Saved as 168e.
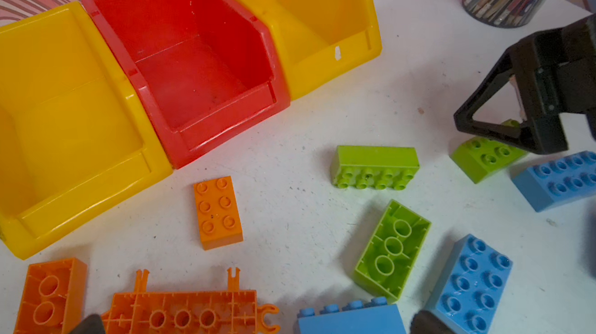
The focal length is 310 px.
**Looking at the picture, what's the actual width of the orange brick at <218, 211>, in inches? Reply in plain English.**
The span of the orange brick at <218, 211> from edge to edge is 1.3 in.

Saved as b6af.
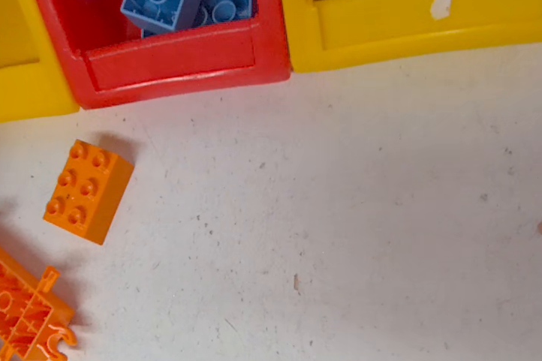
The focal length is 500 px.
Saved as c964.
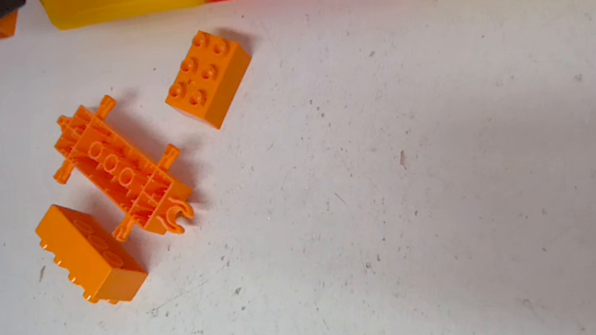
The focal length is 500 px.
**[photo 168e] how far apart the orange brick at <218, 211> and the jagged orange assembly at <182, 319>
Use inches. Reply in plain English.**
A string stretched from the orange brick at <218, 211> to the jagged orange assembly at <182, 319> would measure 2.9 in.

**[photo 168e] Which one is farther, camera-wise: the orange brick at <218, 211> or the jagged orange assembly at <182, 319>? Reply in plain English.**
Between the orange brick at <218, 211> and the jagged orange assembly at <182, 319>, the greater distance from the camera belongs to the orange brick.

